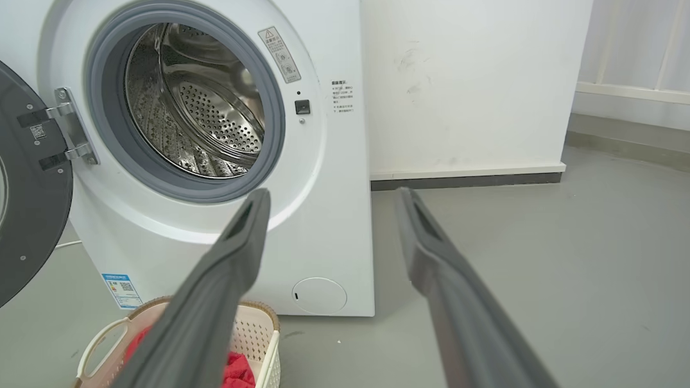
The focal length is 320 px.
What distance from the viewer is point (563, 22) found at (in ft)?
2.931

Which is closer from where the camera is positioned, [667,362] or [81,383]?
[81,383]

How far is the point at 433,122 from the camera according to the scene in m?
1.065

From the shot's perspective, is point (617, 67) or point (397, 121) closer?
point (397, 121)

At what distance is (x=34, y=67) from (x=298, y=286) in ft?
1.943

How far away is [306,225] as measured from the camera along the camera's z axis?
57.0 centimetres

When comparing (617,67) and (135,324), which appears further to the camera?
(617,67)

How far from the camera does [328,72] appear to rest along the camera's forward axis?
43.5cm

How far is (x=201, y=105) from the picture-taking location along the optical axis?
852 mm

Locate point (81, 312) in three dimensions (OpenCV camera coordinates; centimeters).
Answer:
(-68.0, 30.9, 77.7)

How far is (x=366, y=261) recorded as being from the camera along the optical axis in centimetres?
60.8

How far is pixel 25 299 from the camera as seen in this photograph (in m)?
0.826

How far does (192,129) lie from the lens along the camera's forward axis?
862 millimetres

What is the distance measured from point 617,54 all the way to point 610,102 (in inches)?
7.94

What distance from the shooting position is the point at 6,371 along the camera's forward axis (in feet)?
2.091

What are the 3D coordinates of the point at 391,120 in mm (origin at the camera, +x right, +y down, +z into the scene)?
(152, -250, 1071)

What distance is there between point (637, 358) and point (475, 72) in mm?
788

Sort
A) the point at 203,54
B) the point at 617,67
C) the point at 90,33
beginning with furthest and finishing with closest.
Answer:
the point at 617,67, the point at 203,54, the point at 90,33

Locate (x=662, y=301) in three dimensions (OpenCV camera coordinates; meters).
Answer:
(0.682, 0.231, 0.698)

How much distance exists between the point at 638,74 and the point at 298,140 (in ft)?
5.034

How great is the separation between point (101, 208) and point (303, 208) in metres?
0.399

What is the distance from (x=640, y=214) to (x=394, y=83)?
82.8 centimetres

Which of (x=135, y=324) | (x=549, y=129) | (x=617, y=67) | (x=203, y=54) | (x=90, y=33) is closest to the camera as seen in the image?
(x=90, y=33)
